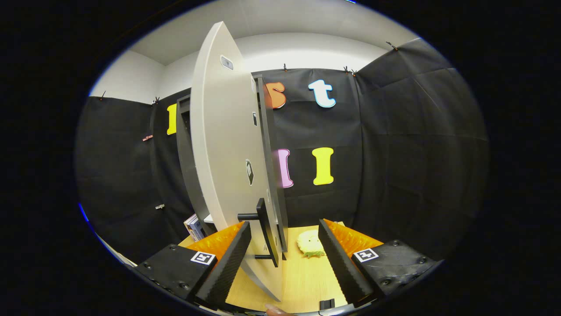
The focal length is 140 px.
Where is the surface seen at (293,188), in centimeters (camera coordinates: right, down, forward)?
(6.1, 19.6, 96.1)

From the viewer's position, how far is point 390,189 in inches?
26.99

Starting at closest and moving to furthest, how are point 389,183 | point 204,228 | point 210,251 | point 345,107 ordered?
point 210,251, point 204,228, point 389,183, point 345,107

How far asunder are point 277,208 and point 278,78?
943 millimetres

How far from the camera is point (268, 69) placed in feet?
2.819

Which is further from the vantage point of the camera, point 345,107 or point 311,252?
point 345,107

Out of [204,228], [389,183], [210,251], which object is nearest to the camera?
[210,251]

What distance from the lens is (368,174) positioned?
863 millimetres

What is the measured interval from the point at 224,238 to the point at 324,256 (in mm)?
673

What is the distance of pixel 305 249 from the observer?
567 millimetres

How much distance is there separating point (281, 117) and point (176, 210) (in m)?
1.172

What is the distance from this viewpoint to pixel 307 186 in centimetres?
95.7

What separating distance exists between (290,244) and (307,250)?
5.50 inches

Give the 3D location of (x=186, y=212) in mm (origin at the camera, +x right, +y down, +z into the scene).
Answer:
(-794, 456, 910)

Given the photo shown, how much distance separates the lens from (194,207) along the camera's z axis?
488mm

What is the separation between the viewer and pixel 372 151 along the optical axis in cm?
81.6

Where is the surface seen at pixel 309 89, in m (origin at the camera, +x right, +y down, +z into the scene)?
(0.171, -0.573, 0.842)

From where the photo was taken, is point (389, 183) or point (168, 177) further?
point (168, 177)

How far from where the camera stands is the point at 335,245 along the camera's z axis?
0.089 metres

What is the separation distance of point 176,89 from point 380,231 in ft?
6.680

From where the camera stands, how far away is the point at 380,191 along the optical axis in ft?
2.525

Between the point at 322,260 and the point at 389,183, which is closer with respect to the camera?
the point at 322,260
